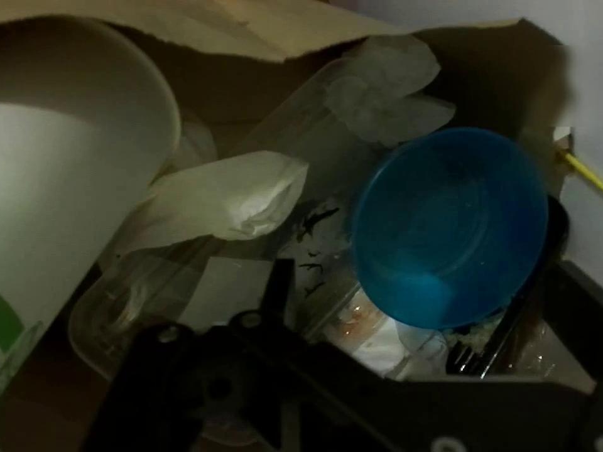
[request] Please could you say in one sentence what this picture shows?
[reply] It shows a dim view from above of a blue bowl-like container, a white container, clear plastic and crumpled paper in what looks like a brown paper bag of rubbish.
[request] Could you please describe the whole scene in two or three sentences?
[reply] The dimly lit photo looks down into what appears to be an open brown paper bag filled with discarded items, including clear plastic packaging and crumpled white tissue or paper. A round blue bowl-like container sits on the right, and a large white container with a bit of green on it is at the left. Dark parts of a gripper cross the bottom of the view.
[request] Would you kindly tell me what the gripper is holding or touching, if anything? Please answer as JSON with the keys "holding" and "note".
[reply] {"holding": null, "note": "Nothing is clearly held; the dark gripper parts are in front of the rubbish, and any contact is hard to make out."}
[request] Is the distance from the camera to the blue bowl at 450,229 smaller than the distance from the camera to the paper bag at 289,34?
[reply] no
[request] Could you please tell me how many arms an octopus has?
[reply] An octopus has eight arms.
[request] distance from camera to the point at 599,63? Answer in a sentence.
[reply] The point at 599,63 sits about 20.2 centimetres away.
